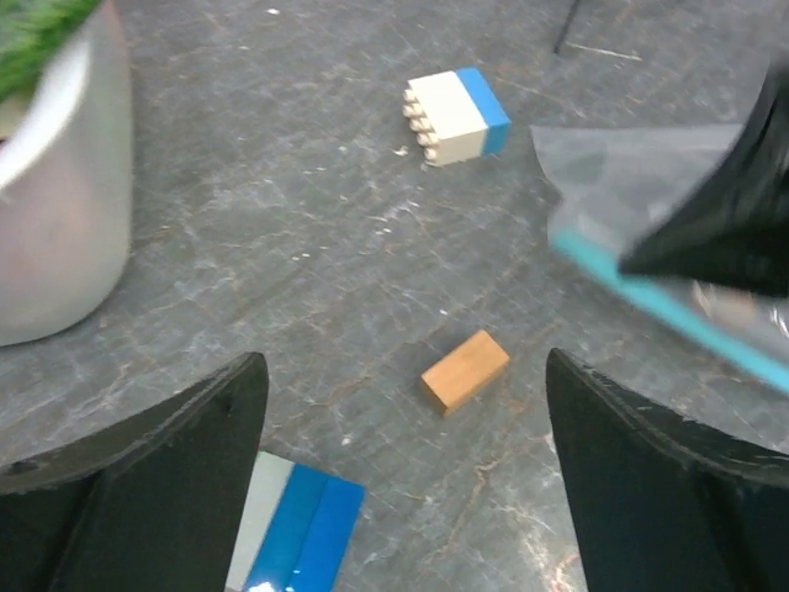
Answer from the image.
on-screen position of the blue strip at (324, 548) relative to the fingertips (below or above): below
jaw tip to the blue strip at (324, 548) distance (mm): 158
